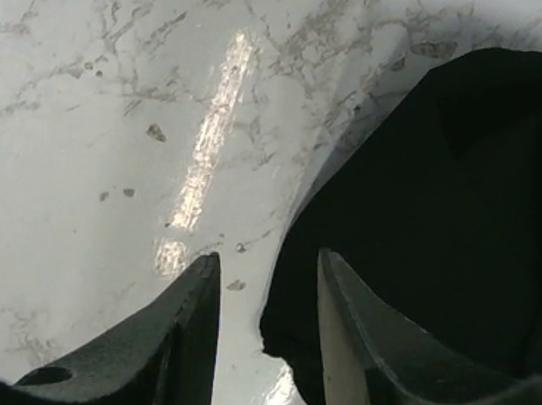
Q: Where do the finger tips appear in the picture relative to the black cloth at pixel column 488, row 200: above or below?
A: Below.
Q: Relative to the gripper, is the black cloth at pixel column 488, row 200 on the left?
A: No.
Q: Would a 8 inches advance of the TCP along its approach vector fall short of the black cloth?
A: No.
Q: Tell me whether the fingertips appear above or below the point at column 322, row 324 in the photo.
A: Above.
